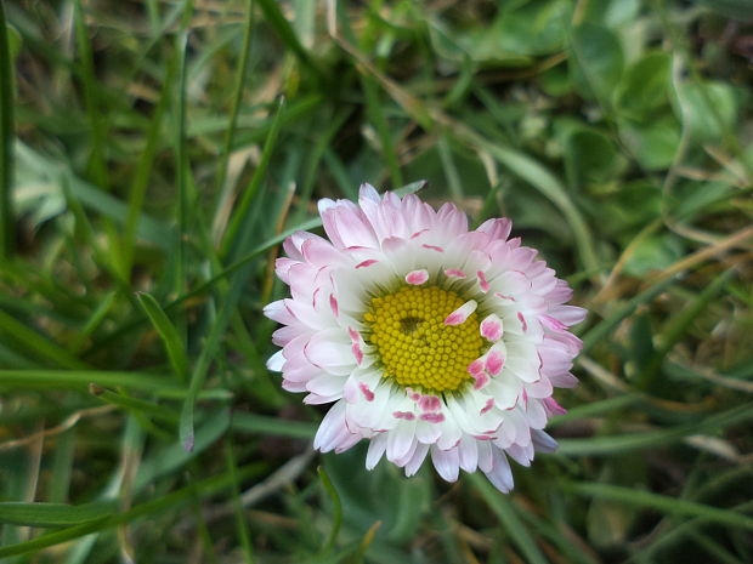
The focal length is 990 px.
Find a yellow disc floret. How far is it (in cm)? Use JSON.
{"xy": [423, 339], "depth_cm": 7.8}
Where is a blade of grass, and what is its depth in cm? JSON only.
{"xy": [146, 169], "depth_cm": 9.4}
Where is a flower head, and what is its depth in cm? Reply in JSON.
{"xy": [423, 335], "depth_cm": 7.8}
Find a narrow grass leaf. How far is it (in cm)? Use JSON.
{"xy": [252, 189], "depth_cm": 8.6}
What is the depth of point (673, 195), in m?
0.098
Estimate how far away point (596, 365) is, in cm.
9.3
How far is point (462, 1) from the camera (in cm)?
10.6
